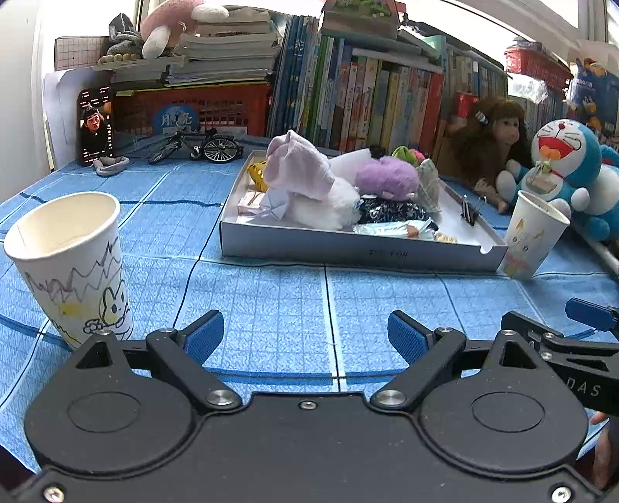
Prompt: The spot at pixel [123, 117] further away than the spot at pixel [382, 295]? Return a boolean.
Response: True

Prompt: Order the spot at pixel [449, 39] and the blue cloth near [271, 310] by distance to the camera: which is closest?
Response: I'd say the blue cloth near [271, 310].

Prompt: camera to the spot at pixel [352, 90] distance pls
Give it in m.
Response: I'd estimate 0.543m.

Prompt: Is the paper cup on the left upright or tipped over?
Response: Upright

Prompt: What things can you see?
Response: There are paper cups, a shallow box of soft items, books, a doll, plush toys, a small bicycle model and red baskets.

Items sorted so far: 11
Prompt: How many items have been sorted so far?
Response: 11 items

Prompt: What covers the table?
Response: A blue checked cloth

